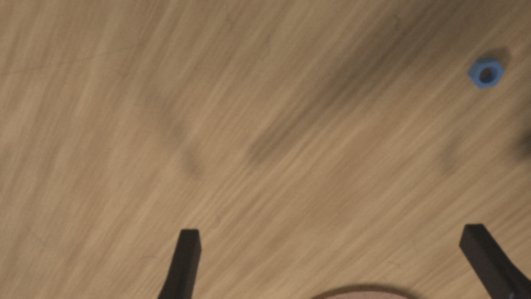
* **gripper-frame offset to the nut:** 5.8 centimetres right / 5.6 centimetres up / 2.5 centimetres forward.
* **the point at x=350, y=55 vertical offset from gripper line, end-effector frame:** 6.3 centimetres up.
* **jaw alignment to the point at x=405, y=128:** 3.2 centimetres right / 3.3 centimetres up.
